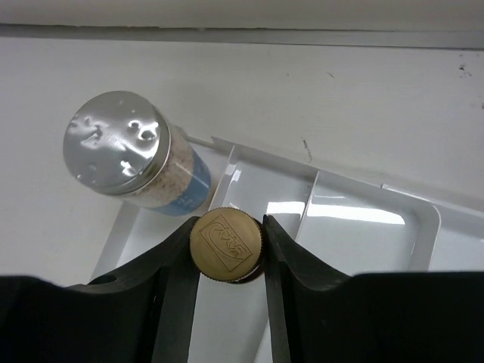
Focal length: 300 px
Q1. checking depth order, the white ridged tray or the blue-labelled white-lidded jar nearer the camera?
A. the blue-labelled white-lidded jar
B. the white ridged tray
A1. A

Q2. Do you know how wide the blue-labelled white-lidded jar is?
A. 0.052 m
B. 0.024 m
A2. A

